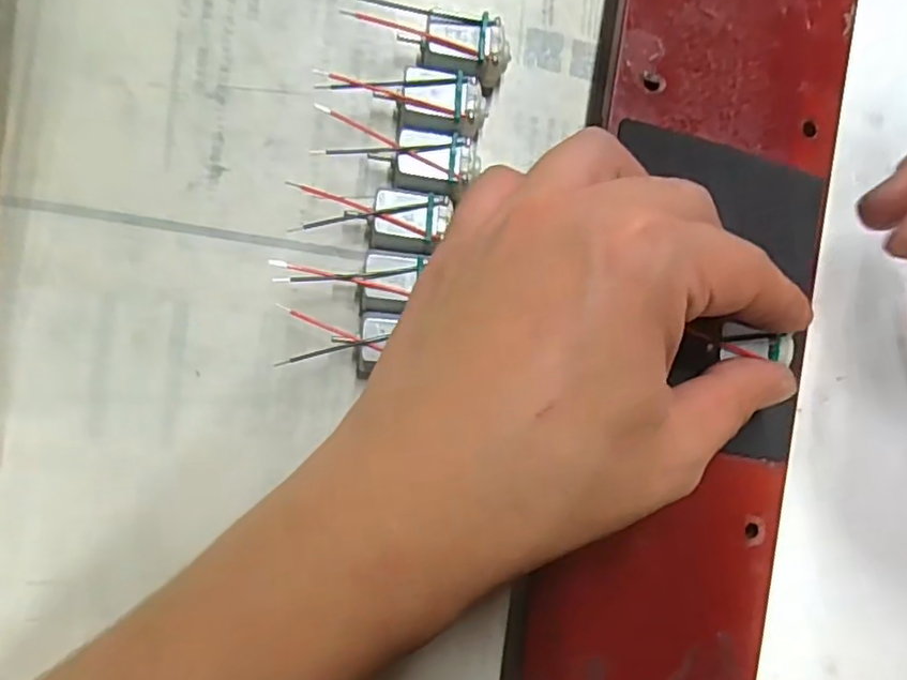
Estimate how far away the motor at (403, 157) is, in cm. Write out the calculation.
Edges: (314, 150), (467, 187)
True size ~ 5.1 cm
Size in the image = sqrt((467 - 314)**2 + (187 - 150)**2) = 157 px
Focal length ~ 650 px
Depth = focal length * true size / size in the image = 650 * 5.1 / 157 = 21.1 cm
